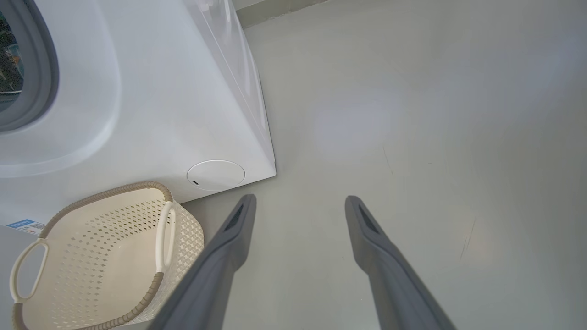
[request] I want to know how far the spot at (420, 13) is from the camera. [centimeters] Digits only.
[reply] 58
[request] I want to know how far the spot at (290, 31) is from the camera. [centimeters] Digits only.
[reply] 69
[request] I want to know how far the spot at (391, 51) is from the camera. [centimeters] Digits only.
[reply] 54
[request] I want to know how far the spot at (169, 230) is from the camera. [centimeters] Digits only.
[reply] 35
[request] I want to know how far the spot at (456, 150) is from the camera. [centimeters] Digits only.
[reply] 38
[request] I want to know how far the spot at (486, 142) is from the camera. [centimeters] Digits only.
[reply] 37
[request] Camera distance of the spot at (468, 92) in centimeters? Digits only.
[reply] 43
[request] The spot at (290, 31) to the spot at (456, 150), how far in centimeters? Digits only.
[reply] 57
